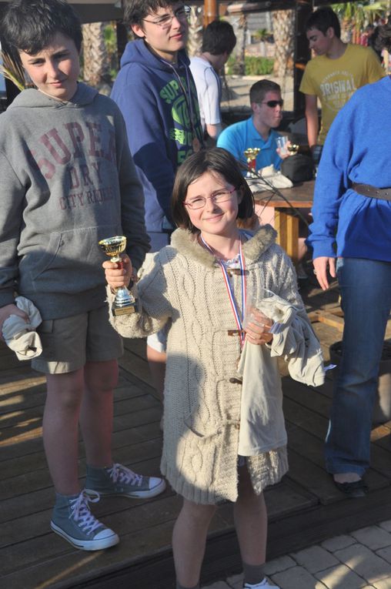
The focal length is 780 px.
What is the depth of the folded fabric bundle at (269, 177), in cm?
528.1
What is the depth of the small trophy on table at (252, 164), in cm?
531.2
